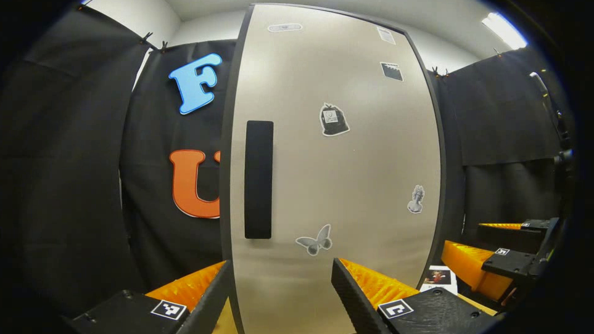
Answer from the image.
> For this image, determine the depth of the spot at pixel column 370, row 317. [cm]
~6.3 cm
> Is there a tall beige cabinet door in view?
Yes
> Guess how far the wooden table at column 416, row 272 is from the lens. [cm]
Can't see any wooden table
